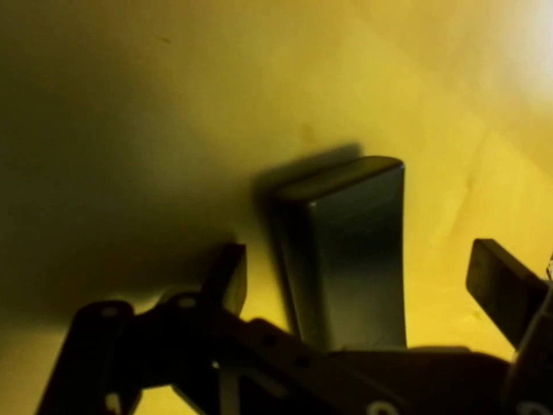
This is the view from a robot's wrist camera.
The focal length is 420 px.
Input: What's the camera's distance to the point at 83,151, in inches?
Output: 4.8
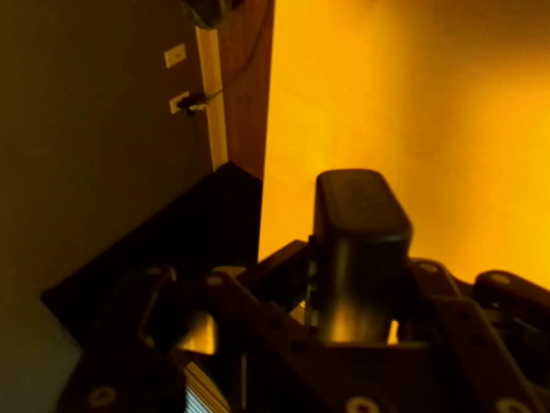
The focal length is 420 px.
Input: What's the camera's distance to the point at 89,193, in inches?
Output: 70.3
